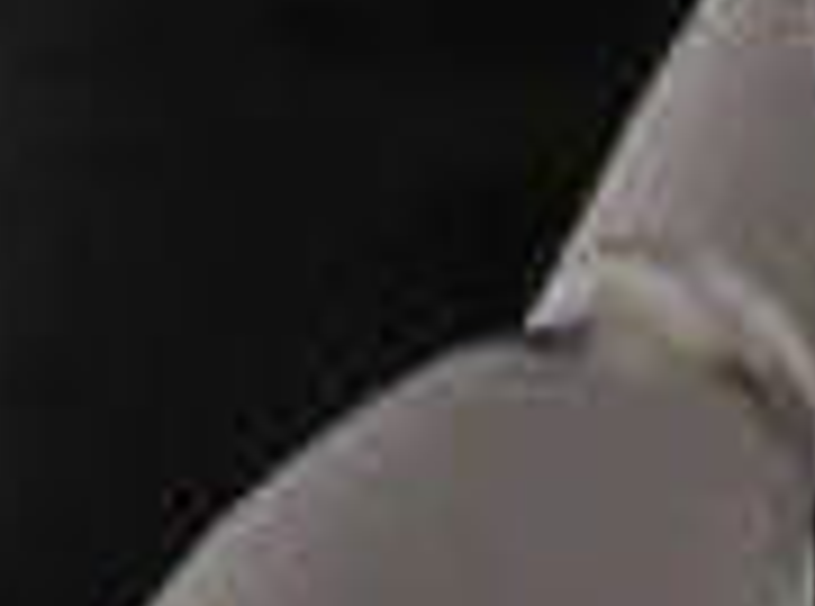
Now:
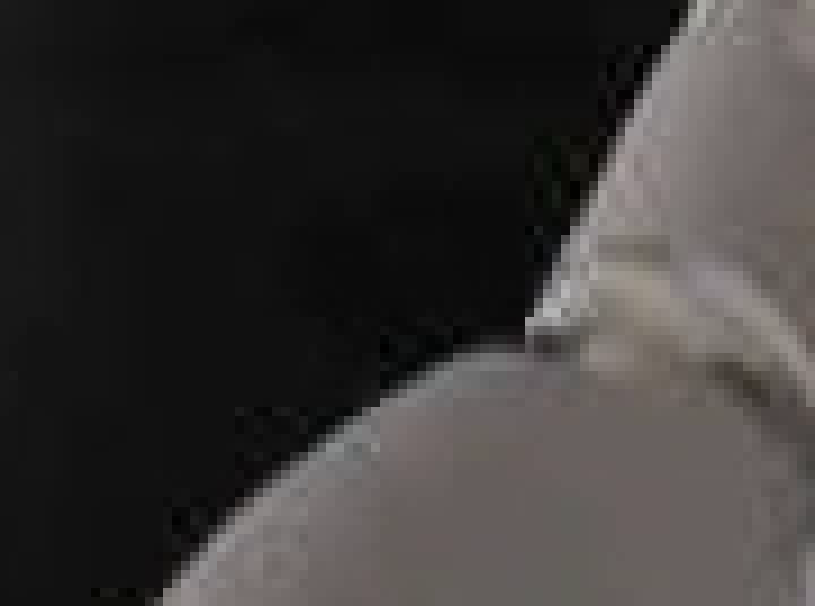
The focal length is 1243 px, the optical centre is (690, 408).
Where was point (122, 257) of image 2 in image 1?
[178, 243]
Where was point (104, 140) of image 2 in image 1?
[160, 126]
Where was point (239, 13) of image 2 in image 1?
[298, 5]
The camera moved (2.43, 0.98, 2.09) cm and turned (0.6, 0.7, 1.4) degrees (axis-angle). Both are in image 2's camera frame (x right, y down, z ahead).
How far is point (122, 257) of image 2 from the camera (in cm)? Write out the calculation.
In image 1: (178, 243)
Lens distortion: too large to triangulate
Estimated depth ~ 92.0 cm
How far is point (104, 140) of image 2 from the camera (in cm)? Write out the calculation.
In image 1: (160, 126)
Lens distortion: too large to triangulate
Estimated depth ~ 97.2 cm
